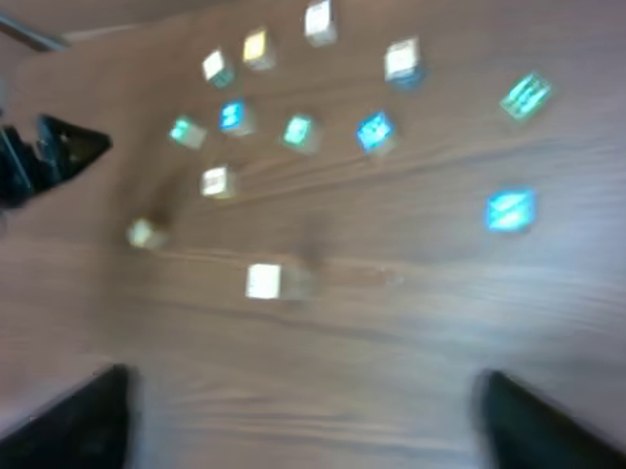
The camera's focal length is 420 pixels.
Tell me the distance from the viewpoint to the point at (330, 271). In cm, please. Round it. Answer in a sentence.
That's 47cm.
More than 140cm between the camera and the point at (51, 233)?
No
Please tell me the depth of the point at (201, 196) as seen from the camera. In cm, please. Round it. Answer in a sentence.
It's about 58cm away.
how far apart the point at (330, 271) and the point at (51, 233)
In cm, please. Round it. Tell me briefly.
Approximately 55cm.
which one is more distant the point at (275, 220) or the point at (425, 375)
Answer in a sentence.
The point at (275, 220) is further away.
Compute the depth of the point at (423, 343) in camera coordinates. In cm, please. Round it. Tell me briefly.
About 41cm from the camera.
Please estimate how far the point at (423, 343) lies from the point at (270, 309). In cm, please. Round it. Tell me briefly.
roughly 18cm
